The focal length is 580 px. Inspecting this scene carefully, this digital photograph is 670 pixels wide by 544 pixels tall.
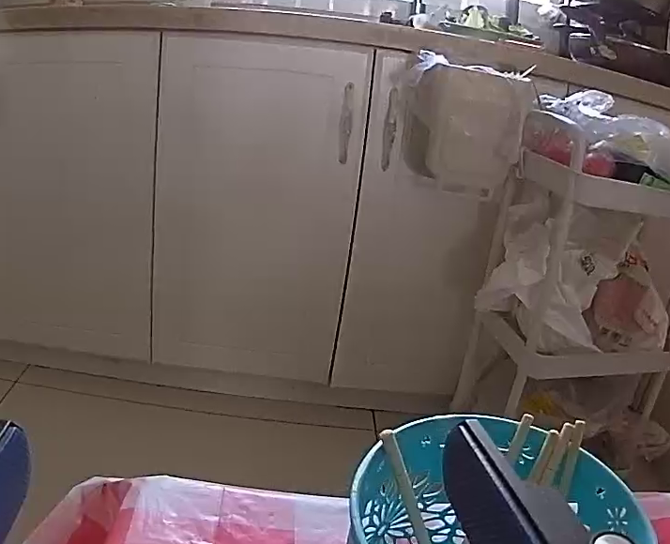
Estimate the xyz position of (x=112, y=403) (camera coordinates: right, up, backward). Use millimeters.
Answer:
(-458, -278, -1120)

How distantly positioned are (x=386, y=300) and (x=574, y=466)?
87.6 cm

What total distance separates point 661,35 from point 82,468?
1574mm

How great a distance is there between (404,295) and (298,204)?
271 millimetres

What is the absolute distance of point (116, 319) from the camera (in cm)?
112.1

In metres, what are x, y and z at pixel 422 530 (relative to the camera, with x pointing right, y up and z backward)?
(0.042, -0.112, -0.235)

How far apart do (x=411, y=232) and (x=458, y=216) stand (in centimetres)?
9.3

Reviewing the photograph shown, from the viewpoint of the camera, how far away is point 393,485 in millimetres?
247

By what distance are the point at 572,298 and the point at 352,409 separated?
0.573 meters

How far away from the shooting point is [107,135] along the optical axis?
3.206ft

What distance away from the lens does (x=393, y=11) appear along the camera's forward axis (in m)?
1.392

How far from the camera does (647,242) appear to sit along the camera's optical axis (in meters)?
1.056

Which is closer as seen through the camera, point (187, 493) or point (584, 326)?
point (187, 493)

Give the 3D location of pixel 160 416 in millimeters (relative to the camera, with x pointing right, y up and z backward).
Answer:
(-348, -298, -1115)

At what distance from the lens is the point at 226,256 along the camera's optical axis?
1.078m

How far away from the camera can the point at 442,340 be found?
1154 mm

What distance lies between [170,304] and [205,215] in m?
0.202

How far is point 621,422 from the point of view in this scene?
40.09 inches

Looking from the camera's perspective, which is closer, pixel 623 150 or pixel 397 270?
pixel 623 150

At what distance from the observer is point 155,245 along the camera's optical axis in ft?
3.489

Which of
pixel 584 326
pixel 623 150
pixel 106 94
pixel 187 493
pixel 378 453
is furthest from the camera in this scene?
pixel 106 94

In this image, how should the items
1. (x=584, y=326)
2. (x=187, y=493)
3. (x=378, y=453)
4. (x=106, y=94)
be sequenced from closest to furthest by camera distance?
1. (x=378, y=453)
2. (x=187, y=493)
3. (x=584, y=326)
4. (x=106, y=94)

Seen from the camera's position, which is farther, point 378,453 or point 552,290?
point 552,290
